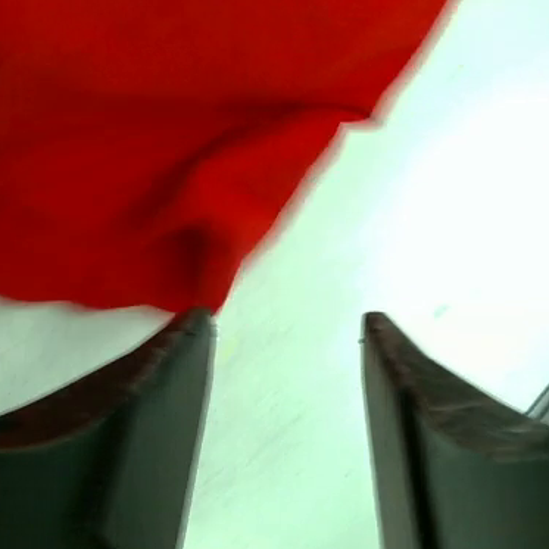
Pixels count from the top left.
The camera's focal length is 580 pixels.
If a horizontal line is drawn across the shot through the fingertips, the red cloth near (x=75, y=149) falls above it.
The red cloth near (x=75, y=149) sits 5.3 in from the gripper's fingertips.
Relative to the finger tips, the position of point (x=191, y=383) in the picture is lower.
